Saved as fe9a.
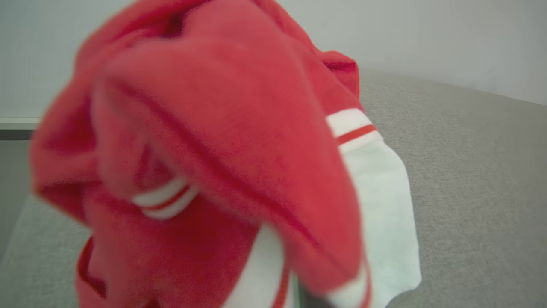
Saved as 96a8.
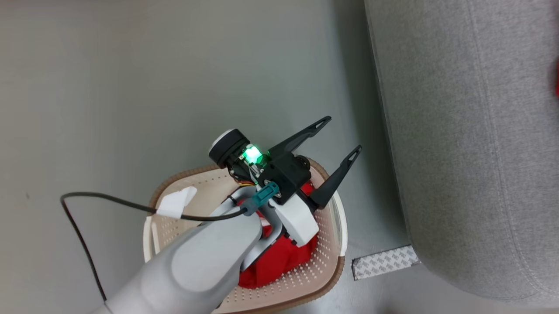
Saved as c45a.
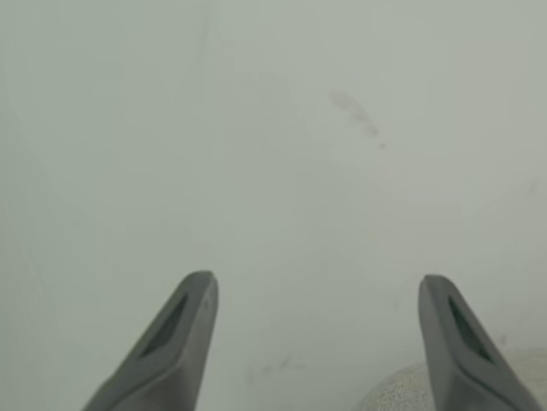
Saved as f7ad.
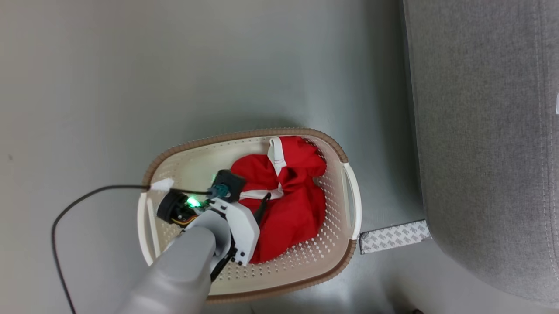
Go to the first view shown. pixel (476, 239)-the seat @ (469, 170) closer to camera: pixel (476, 239)
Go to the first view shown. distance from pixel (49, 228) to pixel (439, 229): 26 centimetres
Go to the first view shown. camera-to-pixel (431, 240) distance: 13 centimetres
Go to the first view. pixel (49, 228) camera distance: 13 centimetres
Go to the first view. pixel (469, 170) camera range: 18 centimetres
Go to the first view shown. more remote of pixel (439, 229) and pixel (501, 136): pixel (501, 136)
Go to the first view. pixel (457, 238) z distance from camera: 14 centimetres
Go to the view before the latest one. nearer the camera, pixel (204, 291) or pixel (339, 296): pixel (204, 291)
